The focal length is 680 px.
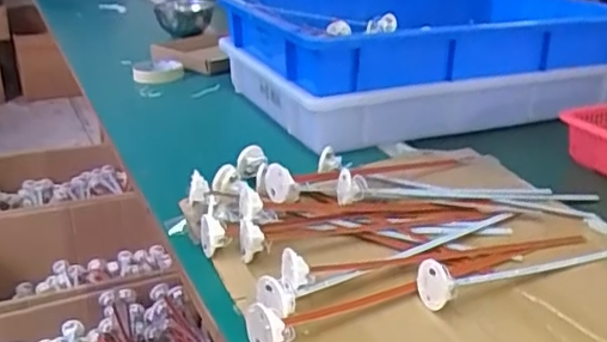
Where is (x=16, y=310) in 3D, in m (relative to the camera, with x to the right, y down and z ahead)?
(-0.501, 0.242, 1.200)

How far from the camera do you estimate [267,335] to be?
0.478 m

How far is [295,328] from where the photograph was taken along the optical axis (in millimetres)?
502

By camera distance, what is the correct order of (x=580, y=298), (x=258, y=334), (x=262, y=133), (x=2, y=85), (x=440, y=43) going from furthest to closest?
(x=2, y=85)
(x=262, y=133)
(x=440, y=43)
(x=580, y=298)
(x=258, y=334)

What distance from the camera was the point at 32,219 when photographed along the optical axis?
1.501 metres

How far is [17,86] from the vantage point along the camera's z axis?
8.087 ft

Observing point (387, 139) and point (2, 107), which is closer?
point (387, 139)

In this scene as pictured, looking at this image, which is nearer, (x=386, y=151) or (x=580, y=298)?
(x=580, y=298)

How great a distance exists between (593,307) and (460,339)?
0.396ft

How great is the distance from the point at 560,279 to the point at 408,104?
0.330 metres

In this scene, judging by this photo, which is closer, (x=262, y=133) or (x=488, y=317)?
(x=488, y=317)

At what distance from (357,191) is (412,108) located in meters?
0.227

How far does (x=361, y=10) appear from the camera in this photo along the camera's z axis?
1.062m

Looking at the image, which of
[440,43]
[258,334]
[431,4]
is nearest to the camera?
[258,334]

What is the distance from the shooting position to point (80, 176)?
178.6cm

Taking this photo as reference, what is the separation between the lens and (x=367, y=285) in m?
0.554

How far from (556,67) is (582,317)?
0.481 m

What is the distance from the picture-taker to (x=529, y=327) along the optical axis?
506 millimetres

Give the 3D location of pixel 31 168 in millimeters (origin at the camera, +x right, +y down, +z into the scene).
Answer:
(-687, -8, 1735)

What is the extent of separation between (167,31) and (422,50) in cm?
63.0

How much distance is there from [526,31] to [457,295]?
472 mm

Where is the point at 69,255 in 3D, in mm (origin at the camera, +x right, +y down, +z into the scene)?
(-525, 189, 1545)

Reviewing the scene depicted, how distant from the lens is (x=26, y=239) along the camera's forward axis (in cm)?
150.5
